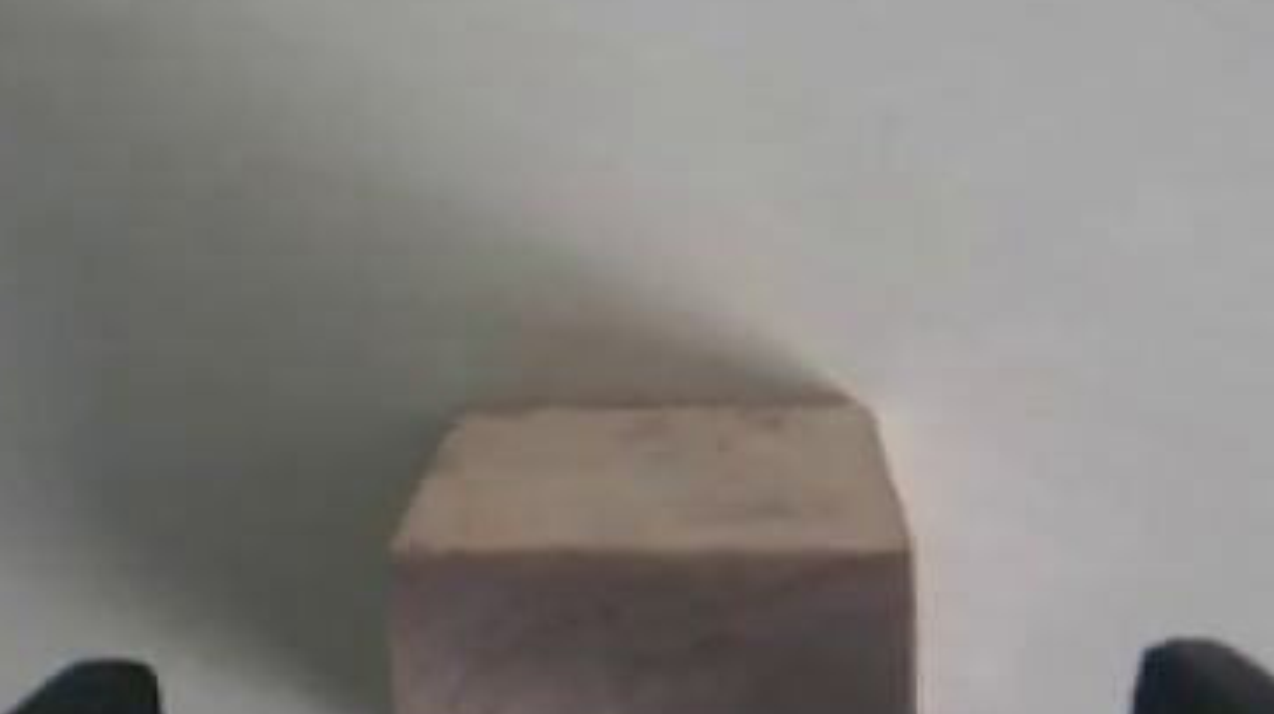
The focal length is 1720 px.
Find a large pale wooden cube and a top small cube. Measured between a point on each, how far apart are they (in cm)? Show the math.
Large pale wooden cube: pixel (652, 603), depth ≈ 12.3 cm
Top small cube: pixel (582, 481), depth ≈ 14.0 cm
Difference in the image plane ≈ 0.9 cm
Depth difference = 14.0 − 12.3 = 1.7 cm
Total distance = √(difference in the image plane² + depth difference²) = √(0.9² + 1.7²) = 1.9 cm
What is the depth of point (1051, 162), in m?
0.16
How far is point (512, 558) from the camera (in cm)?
12.4
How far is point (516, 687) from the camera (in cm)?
12.4
